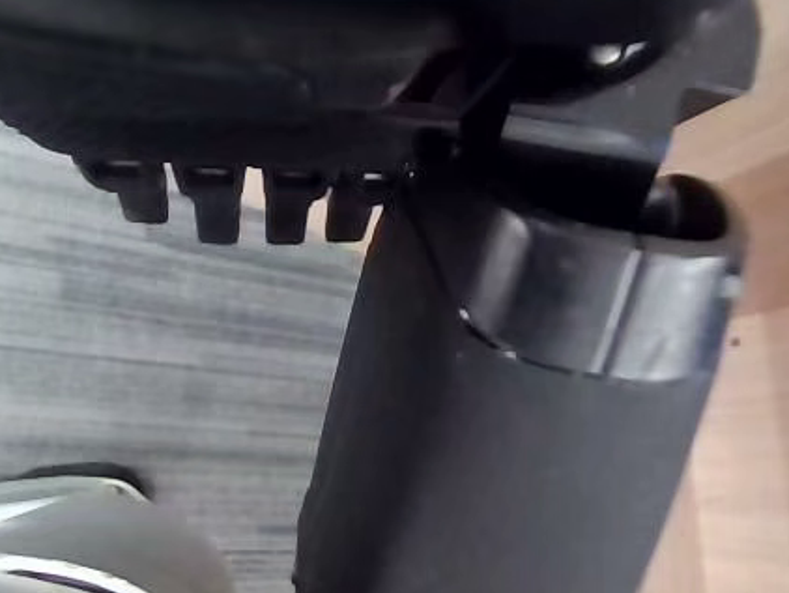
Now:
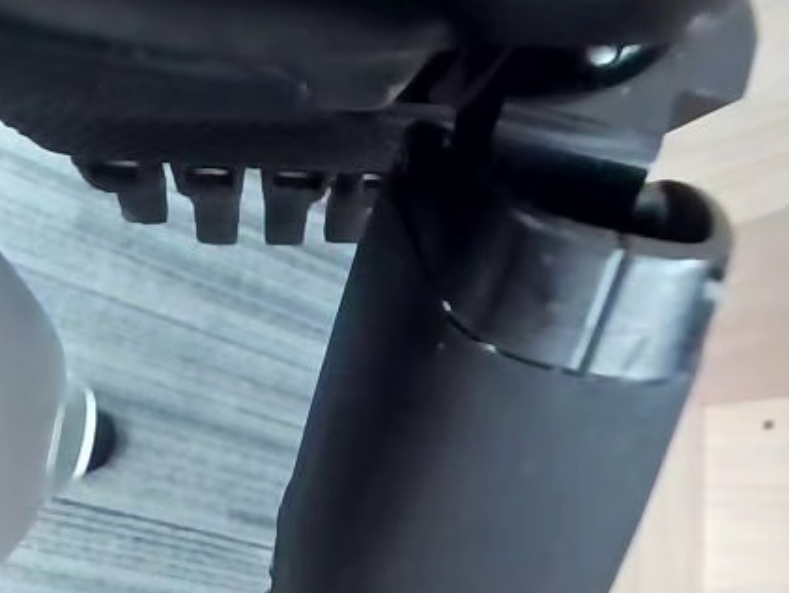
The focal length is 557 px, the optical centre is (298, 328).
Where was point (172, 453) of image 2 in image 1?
[197, 488]
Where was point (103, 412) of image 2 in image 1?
[125, 466]
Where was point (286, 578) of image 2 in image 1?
on the gripper
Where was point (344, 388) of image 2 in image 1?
on the gripper
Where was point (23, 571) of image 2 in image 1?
out of view
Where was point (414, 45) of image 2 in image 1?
on the gripper
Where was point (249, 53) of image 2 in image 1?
on the gripper
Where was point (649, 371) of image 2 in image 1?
on the gripper
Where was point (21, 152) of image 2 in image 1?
out of view
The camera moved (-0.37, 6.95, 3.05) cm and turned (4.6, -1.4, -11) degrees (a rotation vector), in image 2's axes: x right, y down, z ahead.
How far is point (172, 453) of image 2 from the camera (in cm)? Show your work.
Match in image 1: (197, 488)
Lens distortion: small
Without the rotation = (197, 488) rotated by (-4.6, 1.4, 11) degrees = (175, 515)
Shift in y = 515 - 453 = 62 px
Pixels from centre = 515 - 328 = 187 px
Depth = (focal length * move down - pixels from centre * move ahead) / shift = (557 * 6.95 - 187 * 3.05) / 62 = (3871.15 - 570.35) / 62 = 3300.8 / 62 = 53.2 cm
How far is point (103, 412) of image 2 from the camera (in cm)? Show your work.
Match in image 1: (125, 466)
Lens distortion: small
Without the rotation = (125, 466) rotated by (-4.6, 1.4, 11) degrees = (109, 478)
Shift in y = 478 - 412 = 66 px
Pixels from centre = 478 - 328 = 150 px
Depth = (focal length * move down - pixels from centre * move ahead) / shift = (557 * 6.95 - 150 * 3.05) / 66 = (3871.15 - 457.5) / 66 = 3413.65 / 66 = 51.7 cm
